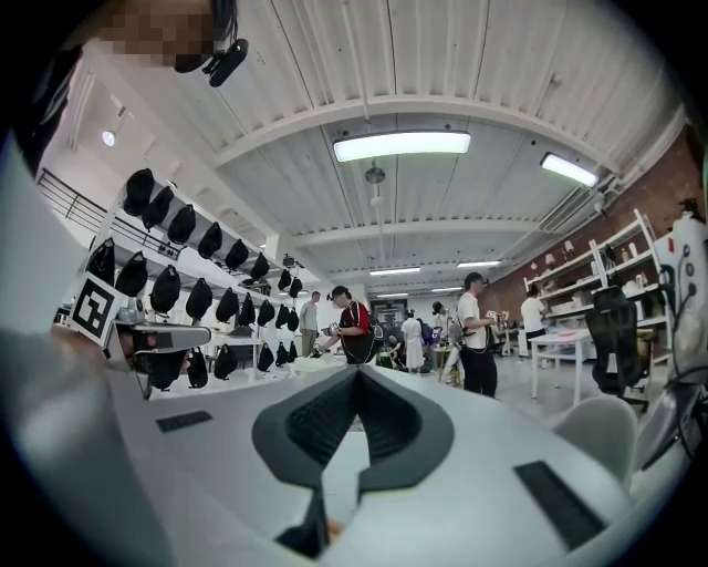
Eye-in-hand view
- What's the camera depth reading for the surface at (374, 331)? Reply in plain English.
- The depth at the surface at (374, 331) is 1.75 m.
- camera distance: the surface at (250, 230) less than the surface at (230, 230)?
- No.
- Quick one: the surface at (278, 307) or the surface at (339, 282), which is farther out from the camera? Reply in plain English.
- Out of the surface at (339, 282) and the surface at (278, 307), the one further from the camera is the surface at (339, 282).
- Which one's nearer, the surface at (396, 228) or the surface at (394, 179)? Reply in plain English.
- Comparing how far the surface at (396, 228) and the surface at (394, 179) are from the camera, the nearer is the surface at (394, 179).
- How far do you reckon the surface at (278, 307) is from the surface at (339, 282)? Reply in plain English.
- The real-world distance between the surface at (278, 307) and the surface at (339, 282) is approximately 3.34 m.
